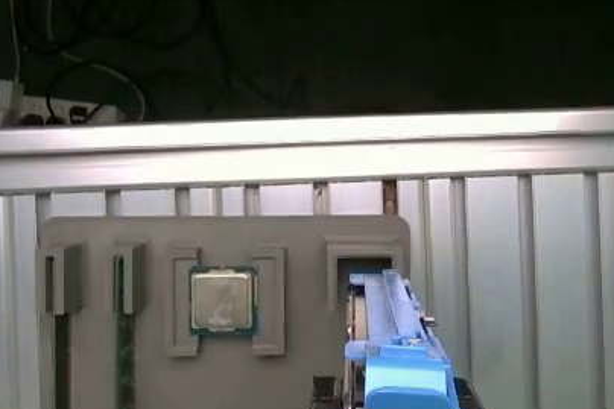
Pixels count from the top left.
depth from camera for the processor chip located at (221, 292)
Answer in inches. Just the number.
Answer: 12.8
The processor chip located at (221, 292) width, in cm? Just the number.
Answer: 3.5
